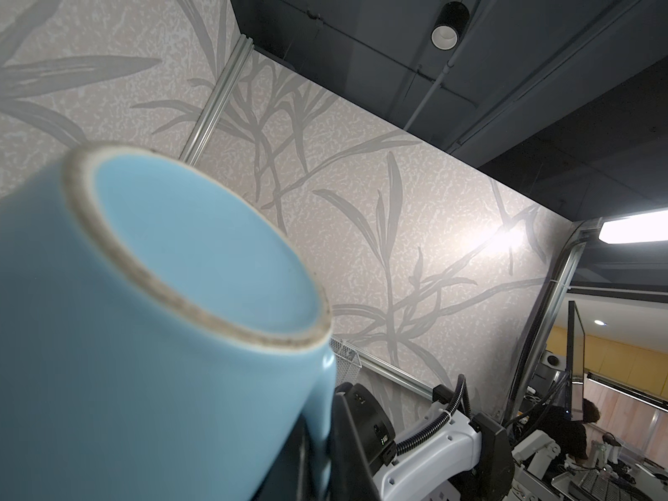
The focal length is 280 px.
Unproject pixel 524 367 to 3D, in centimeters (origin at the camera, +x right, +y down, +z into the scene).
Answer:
(50.2, 29.0, 77.1)

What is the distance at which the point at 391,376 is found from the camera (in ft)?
2.418

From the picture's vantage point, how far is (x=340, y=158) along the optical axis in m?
0.780

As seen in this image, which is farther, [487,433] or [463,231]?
[463,231]

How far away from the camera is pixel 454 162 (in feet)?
2.636

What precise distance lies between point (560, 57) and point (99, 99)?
2859 millimetres

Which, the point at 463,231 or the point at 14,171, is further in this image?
the point at 463,231

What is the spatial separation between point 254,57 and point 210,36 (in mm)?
156

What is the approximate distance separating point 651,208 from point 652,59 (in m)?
2.003

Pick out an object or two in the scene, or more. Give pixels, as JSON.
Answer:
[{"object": "blue mug", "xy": [102, 347]}]

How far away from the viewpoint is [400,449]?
323 millimetres

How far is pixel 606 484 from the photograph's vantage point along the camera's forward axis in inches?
26.00

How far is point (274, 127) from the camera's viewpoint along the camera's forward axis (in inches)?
30.22

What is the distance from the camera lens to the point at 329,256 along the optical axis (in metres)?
0.768

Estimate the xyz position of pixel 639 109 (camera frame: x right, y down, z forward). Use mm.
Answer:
(2513, -1091, 2447)

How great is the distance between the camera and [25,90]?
0.349 metres

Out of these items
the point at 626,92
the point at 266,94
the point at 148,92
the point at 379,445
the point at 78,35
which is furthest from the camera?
the point at 626,92

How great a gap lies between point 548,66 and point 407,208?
2.399 m
